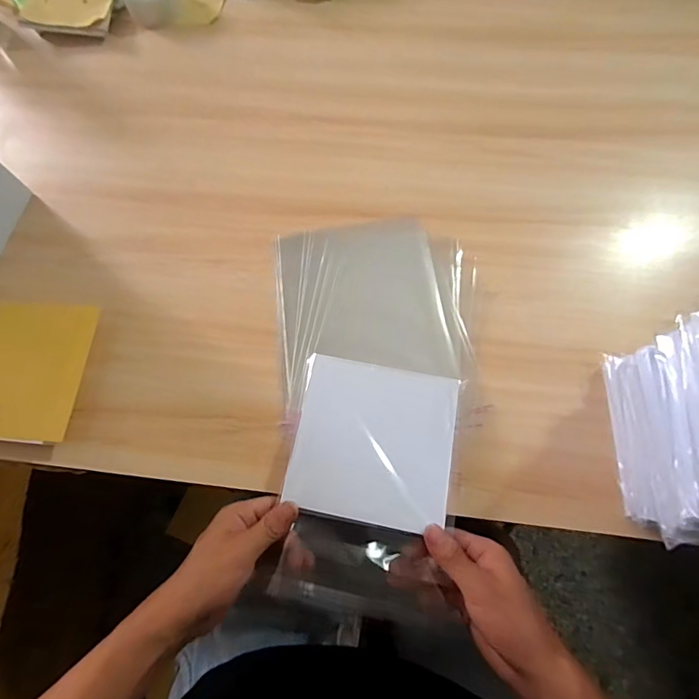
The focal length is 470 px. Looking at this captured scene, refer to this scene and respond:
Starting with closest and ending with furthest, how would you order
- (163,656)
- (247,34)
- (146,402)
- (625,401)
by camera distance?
(163,656)
(625,401)
(146,402)
(247,34)

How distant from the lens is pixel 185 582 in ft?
1.304

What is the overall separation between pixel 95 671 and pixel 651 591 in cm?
129.1

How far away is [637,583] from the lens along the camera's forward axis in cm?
119.9

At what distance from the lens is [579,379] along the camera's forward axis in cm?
50.1

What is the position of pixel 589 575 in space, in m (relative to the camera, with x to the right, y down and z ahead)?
(0.591, 0.552, 1.201)

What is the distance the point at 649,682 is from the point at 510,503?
104.1cm

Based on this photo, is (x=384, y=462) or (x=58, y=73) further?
(x=58, y=73)

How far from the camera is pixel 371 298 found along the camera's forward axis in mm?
539

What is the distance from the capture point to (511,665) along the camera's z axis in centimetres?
37.9

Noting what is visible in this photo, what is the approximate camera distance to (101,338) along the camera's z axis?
0.514 metres

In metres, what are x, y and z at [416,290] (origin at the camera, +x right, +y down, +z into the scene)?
(0.077, -0.070, 0.540)

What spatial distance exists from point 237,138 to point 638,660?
1404mm

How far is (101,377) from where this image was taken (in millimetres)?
505

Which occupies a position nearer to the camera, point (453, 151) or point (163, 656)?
point (163, 656)

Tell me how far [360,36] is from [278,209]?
0.327 meters

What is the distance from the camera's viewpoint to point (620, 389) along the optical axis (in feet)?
1.536

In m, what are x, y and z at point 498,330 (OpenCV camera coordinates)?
(0.165, -0.022, 0.519)

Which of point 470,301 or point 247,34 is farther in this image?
point 247,34

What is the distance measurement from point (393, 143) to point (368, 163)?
47 mm

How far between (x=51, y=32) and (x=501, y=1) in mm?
717

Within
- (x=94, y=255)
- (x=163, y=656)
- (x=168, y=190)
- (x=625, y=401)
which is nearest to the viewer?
(x=163, y=656)

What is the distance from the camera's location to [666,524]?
0.396 metres
